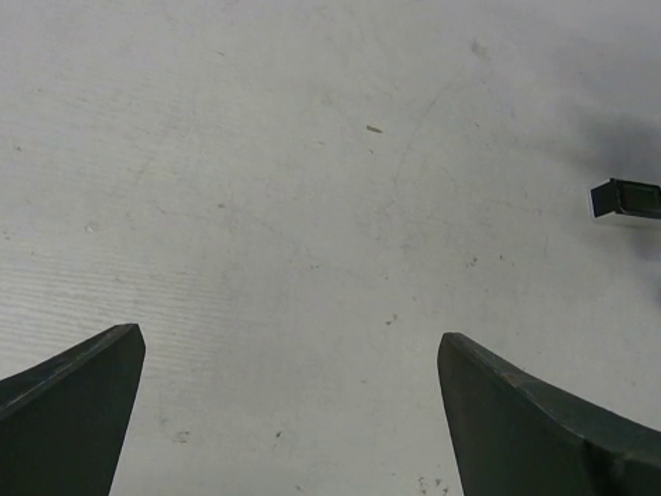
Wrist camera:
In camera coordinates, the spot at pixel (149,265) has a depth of 11.6 inches.
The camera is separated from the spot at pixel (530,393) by 3.9 inches.
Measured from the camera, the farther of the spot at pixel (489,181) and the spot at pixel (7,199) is the spot at pixel (489,181).
